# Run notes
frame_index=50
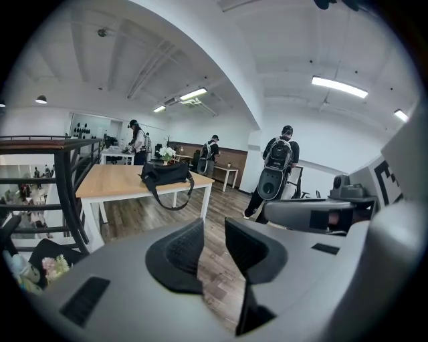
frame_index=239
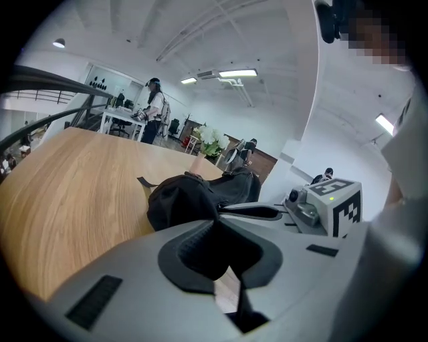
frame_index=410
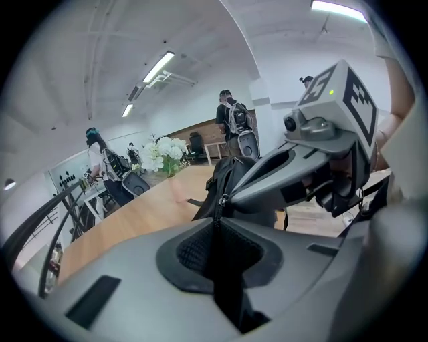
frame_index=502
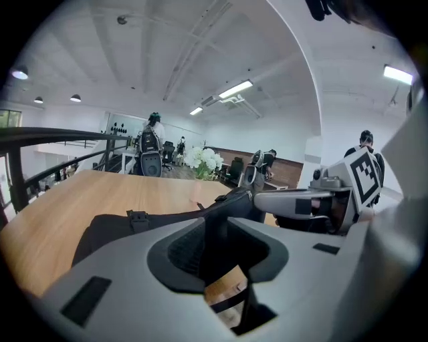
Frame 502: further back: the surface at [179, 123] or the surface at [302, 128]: the surface at [179, 123]
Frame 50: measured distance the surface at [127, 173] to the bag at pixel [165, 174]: 0.43 m
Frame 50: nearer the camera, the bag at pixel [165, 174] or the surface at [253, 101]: the bag at pixel [165, 174]
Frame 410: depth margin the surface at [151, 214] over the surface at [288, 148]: 0.28 m
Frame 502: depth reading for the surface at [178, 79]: 2.65 m
